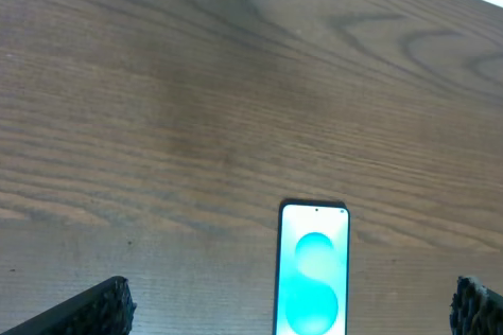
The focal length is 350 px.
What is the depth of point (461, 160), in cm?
43.3
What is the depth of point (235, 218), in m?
0.33
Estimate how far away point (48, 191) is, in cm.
28.5
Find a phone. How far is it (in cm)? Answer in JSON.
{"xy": [313, 231], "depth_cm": 34.9}
